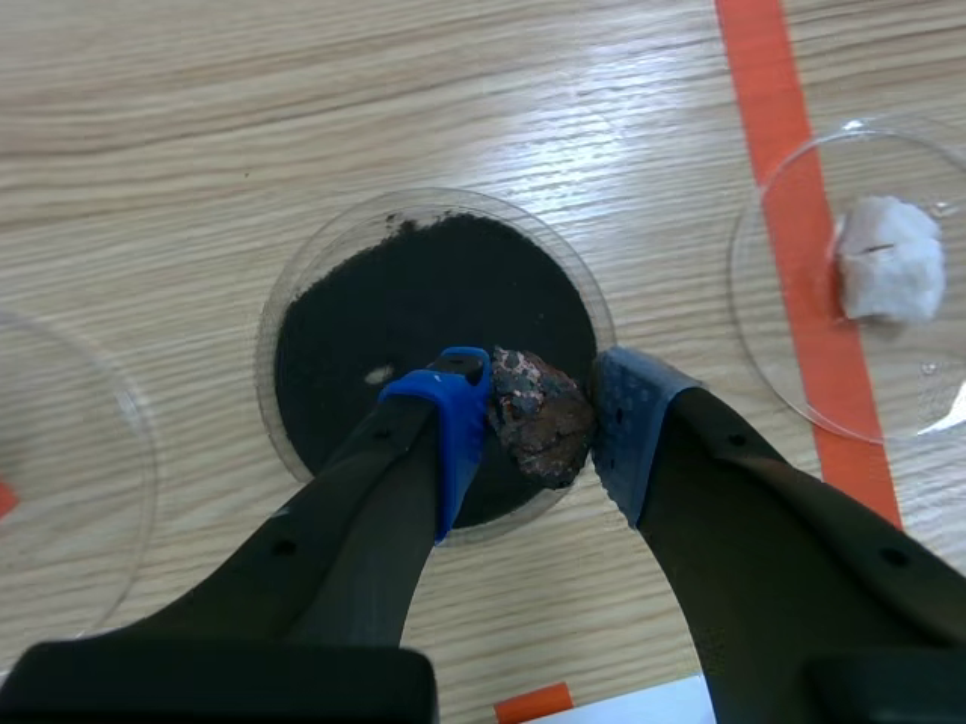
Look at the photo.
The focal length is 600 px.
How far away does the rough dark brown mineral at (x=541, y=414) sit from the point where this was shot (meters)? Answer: approximately 0.134 m
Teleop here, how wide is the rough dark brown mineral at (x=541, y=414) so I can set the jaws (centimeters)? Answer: approximately 2.5 cm
